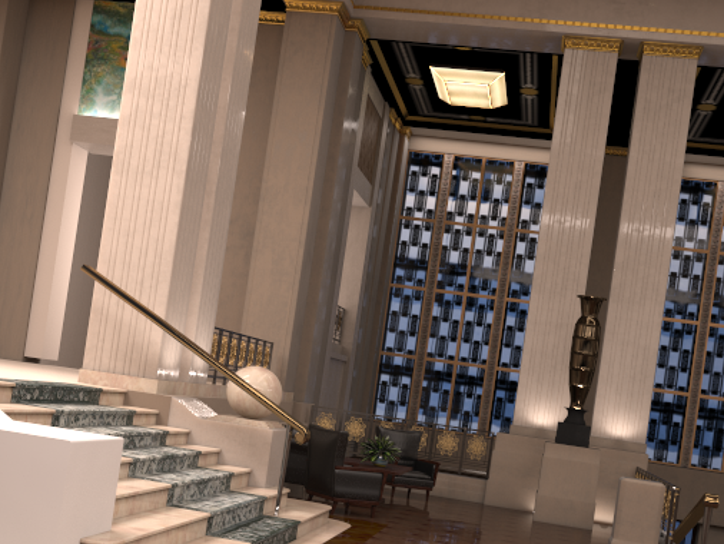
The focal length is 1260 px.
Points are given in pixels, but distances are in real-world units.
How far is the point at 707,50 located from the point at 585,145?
79.0 inches

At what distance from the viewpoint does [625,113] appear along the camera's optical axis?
21.2 meters

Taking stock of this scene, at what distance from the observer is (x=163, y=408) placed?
11.0 m

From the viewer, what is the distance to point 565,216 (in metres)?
17.1

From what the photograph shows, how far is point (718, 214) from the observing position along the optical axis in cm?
2409

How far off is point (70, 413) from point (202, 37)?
4.01 meters

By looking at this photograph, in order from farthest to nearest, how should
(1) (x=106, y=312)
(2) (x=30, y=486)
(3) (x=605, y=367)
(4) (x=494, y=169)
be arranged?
(4) (x=494, y=169)
(3) (x=605, y=367)
(1) (x=106, y=312)
(2) (x=30, y=486)

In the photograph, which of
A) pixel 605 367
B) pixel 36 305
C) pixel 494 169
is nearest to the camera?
pixel 605 367

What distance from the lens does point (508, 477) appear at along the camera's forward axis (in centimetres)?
1656

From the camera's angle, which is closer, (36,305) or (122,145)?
(122,145)

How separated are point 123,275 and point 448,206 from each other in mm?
14228

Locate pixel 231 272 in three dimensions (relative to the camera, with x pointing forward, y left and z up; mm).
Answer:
(17685, 1845, -12)

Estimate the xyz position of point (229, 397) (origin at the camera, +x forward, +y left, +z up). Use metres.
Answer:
(11.16, 1.18, -1.12)

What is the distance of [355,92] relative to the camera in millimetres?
18337

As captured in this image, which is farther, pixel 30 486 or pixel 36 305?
pixel 36 305

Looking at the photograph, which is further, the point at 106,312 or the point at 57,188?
the point at 57,188

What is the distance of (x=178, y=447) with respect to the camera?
33.5ft

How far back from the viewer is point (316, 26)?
17162 millimetres

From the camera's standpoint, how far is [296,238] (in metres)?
16.9

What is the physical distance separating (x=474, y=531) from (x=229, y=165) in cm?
444

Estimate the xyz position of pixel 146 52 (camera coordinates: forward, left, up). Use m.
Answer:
(11.37, 1.94, 1.97)

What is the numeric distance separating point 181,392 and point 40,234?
7231 millimetres

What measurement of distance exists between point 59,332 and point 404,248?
27.4 feet
